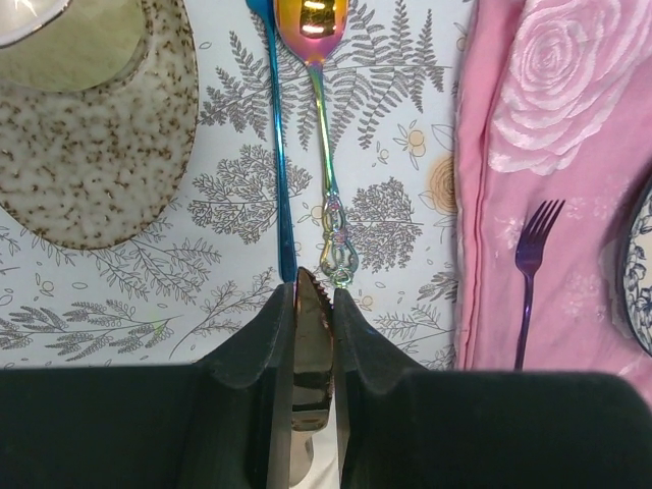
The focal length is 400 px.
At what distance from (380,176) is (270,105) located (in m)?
0.083

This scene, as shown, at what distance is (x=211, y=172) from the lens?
0.235m

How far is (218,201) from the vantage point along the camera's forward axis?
0.240 m

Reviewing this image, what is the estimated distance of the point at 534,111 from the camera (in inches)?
10.18

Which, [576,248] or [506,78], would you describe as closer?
[506,78]

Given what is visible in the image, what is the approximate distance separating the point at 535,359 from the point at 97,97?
1.170 ft

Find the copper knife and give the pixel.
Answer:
(313, 336)

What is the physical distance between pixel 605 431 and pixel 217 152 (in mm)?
230

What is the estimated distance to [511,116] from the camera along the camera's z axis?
0.256 metres

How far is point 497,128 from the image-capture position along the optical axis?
257 mm

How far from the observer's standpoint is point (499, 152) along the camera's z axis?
26.3 cm

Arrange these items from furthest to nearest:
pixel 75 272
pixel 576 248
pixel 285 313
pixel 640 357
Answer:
pixel 640 357, pixel 576 248, pixel 75 272, pixel 285 313

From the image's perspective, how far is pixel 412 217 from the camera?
10.74 inches

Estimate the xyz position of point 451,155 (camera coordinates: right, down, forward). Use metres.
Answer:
(0.091, -0.063, 0.270)

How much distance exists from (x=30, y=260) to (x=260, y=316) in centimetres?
18.4

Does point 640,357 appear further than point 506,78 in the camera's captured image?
Yes

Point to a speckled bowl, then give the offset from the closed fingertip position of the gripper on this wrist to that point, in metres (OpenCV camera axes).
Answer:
[92,132], offset (-0.119, -0.079, 0.061)

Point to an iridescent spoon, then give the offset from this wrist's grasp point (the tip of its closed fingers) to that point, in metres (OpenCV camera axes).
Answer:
(326,153), offset (0.007, -0.076, 0.097)

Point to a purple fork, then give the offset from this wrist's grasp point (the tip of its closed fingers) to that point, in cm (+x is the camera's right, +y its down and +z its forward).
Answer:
(530, 265), offset (16.1, -0.5, 15.0)

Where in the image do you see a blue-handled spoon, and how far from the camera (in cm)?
(280,153), 23.9 cm

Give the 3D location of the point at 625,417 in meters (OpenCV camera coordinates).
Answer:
(0.024, 0.013, 0.031)

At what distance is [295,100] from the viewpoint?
0.781ft
